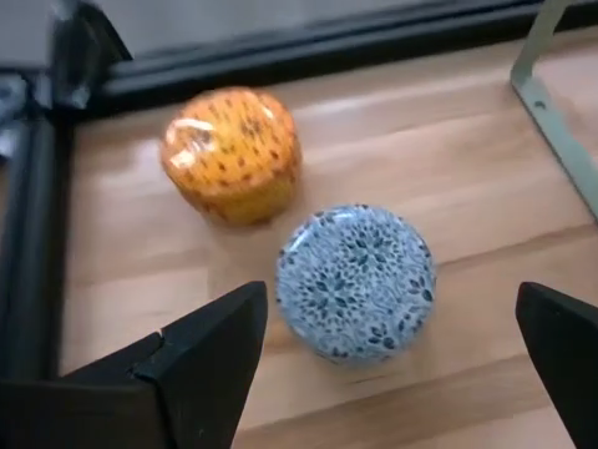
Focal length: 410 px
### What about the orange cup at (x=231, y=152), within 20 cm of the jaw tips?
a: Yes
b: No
a: Yes

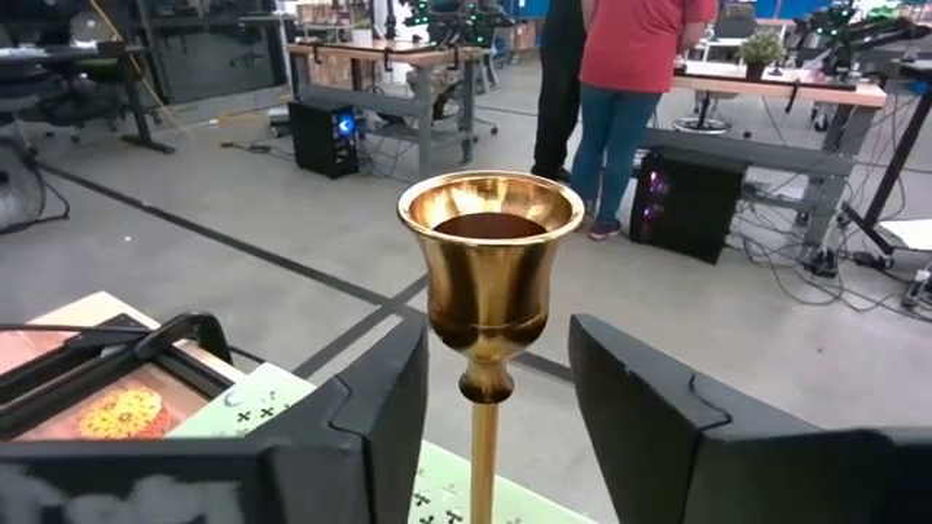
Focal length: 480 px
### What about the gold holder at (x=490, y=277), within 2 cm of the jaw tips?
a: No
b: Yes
a: No

